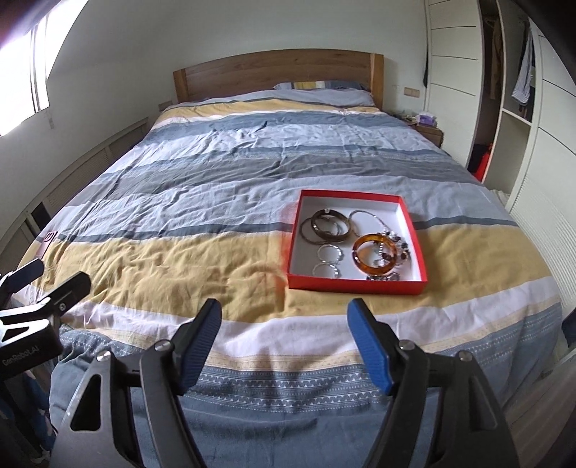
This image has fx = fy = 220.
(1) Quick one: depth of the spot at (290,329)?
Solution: around 25.6 cm
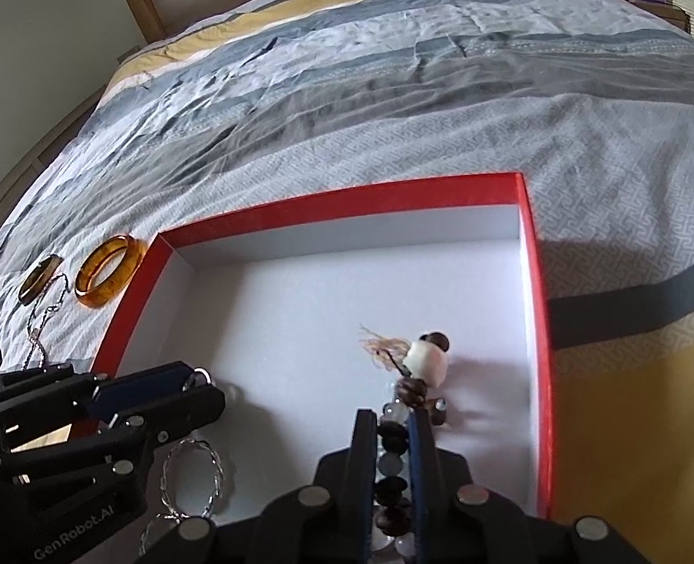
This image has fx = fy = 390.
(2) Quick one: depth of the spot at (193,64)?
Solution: around 98.6 cm
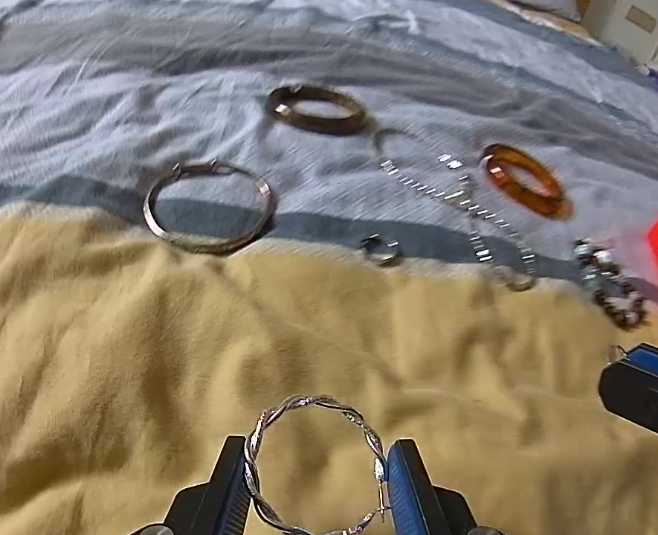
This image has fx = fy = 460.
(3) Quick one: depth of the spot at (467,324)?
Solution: around 21.3 cm
